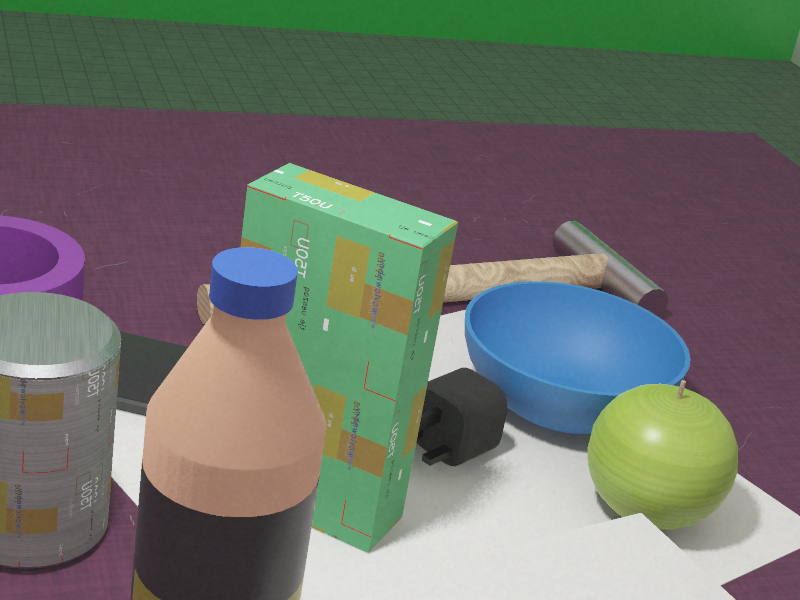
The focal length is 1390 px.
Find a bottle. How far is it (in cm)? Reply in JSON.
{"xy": [232, 449], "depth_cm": 48.8}
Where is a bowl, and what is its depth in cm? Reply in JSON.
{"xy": [568, 350], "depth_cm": 88.5}
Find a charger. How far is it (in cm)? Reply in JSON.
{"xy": [461, 417], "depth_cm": 75.1}
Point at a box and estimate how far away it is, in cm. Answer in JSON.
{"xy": [358, 331], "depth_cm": 64.6}
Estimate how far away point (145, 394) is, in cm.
77.3
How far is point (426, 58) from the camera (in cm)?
387.3
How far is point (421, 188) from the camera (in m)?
1.12
